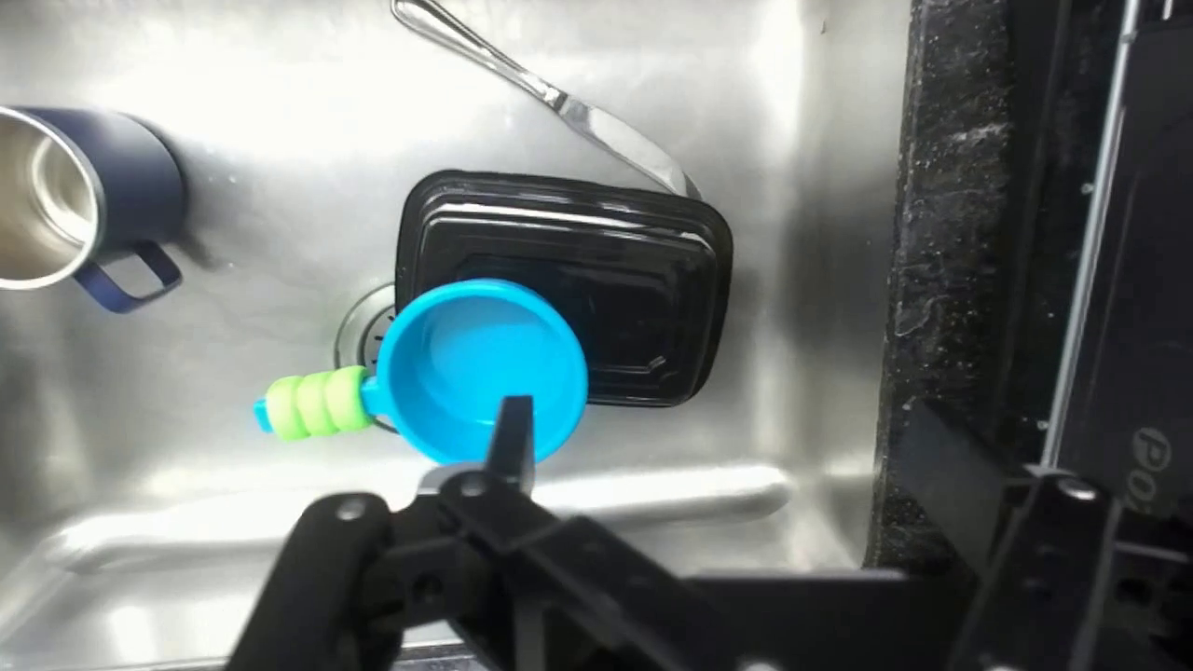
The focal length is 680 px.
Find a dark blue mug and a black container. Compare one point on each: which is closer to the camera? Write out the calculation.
Dark blue mug: pixel (141, 187), depth ≈ 37.8 cm
Black container: pixel (643, 289), depth ≈ 42.8 cm
Depths: 37.8 < 42.8
Closer: dark blue mug
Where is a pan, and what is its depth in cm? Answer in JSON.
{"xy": [466, 346], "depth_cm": 40.9}
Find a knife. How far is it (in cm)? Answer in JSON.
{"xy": [606, 131], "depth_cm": 43.6}
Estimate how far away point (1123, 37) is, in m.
0.247
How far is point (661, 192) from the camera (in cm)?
44.9
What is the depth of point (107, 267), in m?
0.390
